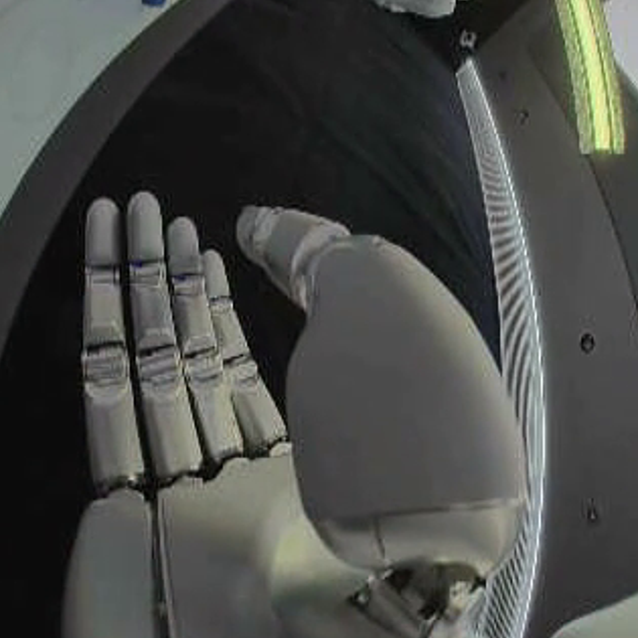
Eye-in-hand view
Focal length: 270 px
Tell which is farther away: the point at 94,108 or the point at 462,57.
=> point at 462,57
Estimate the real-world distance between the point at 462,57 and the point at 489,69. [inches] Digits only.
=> 14.3
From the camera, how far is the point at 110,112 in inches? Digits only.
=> 8.9
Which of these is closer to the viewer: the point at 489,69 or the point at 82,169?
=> point at 82,169
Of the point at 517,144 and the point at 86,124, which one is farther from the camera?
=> point at 517,144
